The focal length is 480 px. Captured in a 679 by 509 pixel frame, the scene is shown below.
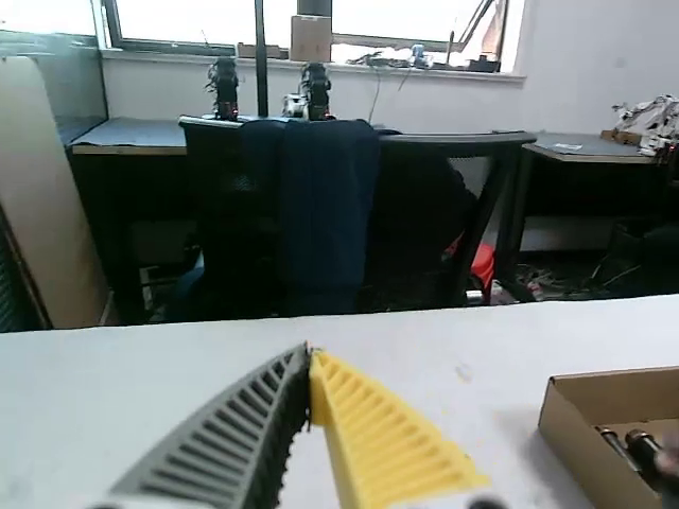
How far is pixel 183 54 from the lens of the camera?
221.1 cm

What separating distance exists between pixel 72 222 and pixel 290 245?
113.3 centimetres

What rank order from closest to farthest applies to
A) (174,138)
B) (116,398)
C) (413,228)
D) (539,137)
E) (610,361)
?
(116,398) → (610,361) → (413,228) → (174,138) → (539,137)

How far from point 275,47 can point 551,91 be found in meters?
1.20

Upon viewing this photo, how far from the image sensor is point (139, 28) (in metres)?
2.21

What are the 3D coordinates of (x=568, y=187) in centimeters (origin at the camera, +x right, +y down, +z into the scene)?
(96.2, -28.9, 203.9)

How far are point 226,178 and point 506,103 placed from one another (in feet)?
5.77

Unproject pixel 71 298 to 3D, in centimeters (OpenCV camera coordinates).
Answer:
(-71.4, 11.5, 127.2)

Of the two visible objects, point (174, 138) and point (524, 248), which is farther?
point (524, 248)

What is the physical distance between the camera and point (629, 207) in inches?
83.33

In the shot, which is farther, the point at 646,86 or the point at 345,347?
the point at 646,86

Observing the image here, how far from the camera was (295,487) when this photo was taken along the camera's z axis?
0.32 meters

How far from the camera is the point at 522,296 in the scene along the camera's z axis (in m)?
2.05

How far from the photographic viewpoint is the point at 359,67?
1.95 meters

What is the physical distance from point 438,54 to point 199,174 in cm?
173.4

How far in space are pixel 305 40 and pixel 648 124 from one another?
1.40 metres

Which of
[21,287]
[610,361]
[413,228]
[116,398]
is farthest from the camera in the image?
[21,287]

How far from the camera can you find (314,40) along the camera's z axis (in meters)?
1.92

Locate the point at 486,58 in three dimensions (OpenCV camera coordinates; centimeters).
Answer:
(62.5, -84.6, 207.1)

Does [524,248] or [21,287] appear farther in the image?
[524,248]

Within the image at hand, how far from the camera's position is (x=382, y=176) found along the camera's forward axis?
59.7 centimetres

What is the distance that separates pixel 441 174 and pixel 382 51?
5.178 ft

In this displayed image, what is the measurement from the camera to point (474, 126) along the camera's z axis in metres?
2.07
